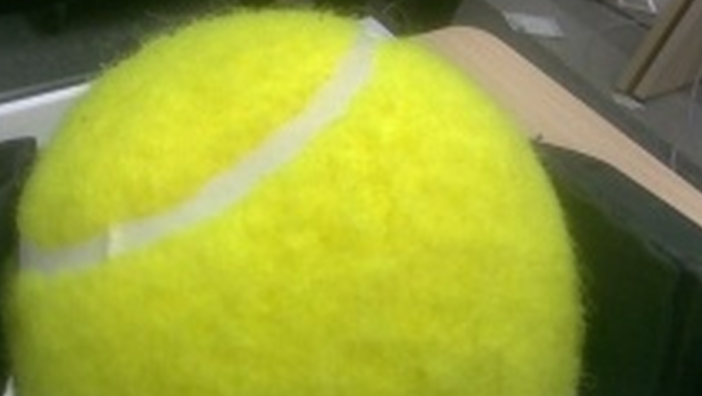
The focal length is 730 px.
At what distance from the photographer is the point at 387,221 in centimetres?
6.3

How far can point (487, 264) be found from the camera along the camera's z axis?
69mm

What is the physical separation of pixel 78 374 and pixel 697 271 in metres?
0.06

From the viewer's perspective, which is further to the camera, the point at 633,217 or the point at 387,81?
the point at 633,217

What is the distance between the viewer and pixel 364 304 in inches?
2.46

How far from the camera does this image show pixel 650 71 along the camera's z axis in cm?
163.0

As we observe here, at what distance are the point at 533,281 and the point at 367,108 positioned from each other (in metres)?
0.02

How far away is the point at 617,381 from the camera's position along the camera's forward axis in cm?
8.4

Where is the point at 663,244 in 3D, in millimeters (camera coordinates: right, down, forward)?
(31, 4, 80)

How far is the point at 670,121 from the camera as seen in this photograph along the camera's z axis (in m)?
1.68

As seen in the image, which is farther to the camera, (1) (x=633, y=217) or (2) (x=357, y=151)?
(1) (x=633, y=217)

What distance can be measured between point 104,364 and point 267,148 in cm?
2.4

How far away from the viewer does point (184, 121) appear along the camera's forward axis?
6.0 centimetres

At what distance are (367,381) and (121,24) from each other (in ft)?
4.67

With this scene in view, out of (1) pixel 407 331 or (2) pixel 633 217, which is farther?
(2) pixel 633 217

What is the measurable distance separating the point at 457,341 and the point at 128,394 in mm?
29

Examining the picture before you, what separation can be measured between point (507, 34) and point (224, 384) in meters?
1.78

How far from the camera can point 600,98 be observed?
1649mm

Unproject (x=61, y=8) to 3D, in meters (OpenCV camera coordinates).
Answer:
(-0.524, -0.345, 1.232)

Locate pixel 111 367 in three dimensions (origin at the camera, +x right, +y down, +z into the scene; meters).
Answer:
(-0.021, 0.015, 0.063)

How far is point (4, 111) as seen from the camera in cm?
17.5
